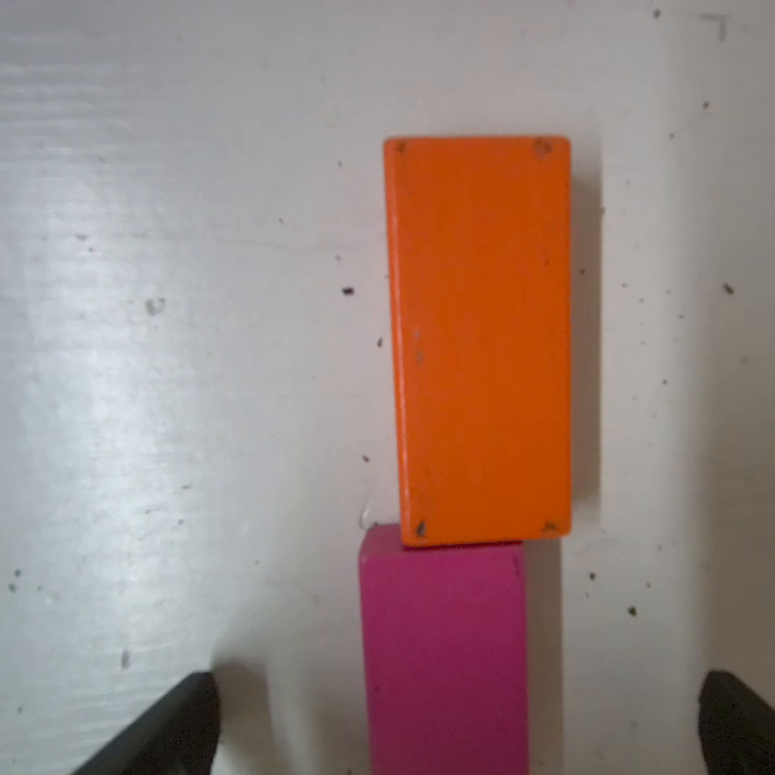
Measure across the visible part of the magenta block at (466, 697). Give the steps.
Physical size ≈ 2.9 cm
Opposite edges: (366, 700), (529, 696)
Size in the image = √((529 − 366)² + (700 − 696)²) = 163 px
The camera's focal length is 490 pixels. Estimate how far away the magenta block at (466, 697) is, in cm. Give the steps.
Depth = focal length × physical size ÷ size in the image = 490 × 2.9 ÷ 163 = 8.7 cm
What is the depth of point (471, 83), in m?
0.09
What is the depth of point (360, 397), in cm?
9.3
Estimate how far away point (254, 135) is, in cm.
8.4
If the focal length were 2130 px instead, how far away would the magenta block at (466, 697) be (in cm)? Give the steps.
Depth = focal length × physical size ÷ size in the image = 2130 × 2.9 ÷ 163 = 37.9 cm
